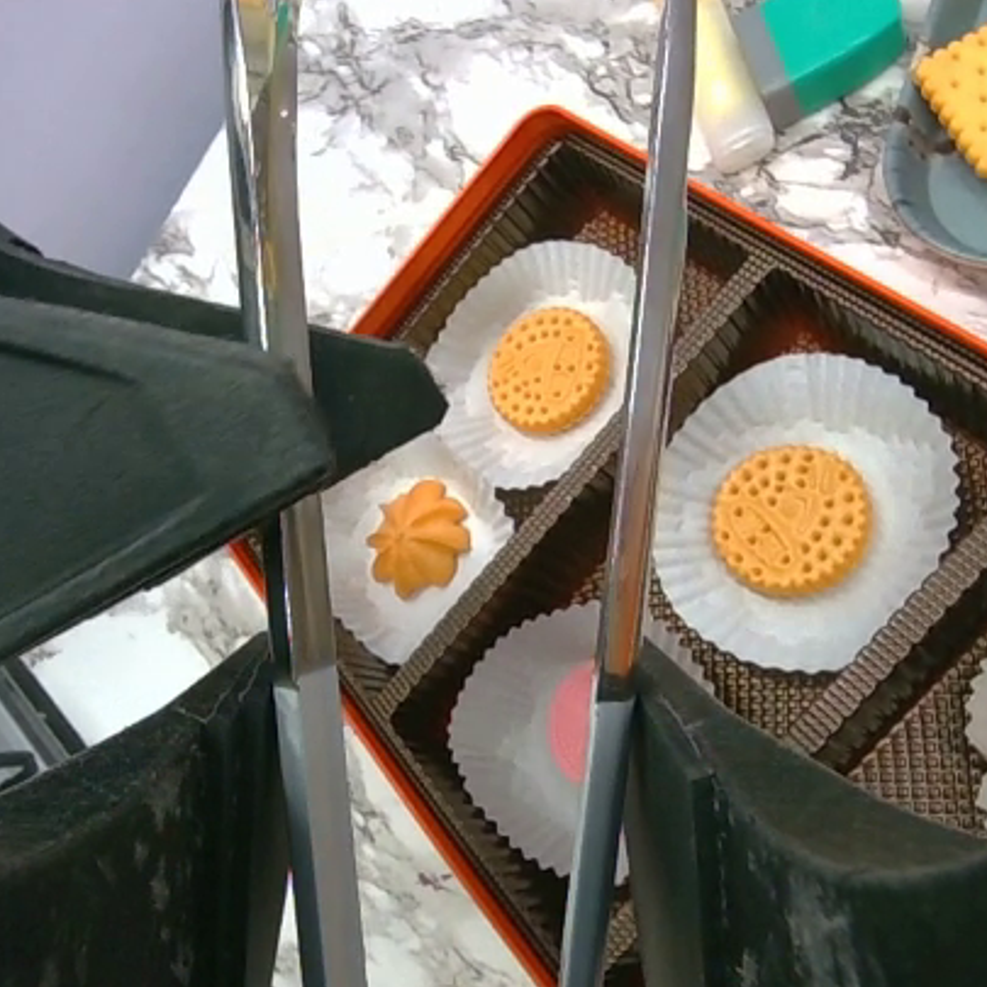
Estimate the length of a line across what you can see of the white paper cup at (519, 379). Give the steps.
Real size: about 9.5 cm
Opposite edges: (456, 454), (620, 260)
Apparent size = sqrt((620 - 456)^2 + (454 - 260)^2) = 254 px
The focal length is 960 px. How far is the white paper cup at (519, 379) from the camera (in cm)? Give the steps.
Depth = focal length * real size / apparent size = 960 * 9.5 / 254 = 35.9 cm
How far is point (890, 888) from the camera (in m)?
0.049
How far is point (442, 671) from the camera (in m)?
0.311
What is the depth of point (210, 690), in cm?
12.1
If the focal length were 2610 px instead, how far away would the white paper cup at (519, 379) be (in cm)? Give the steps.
Depth = focal length * real size / apparent size = 2610 * 9.5 / 254 = 97.6 cm
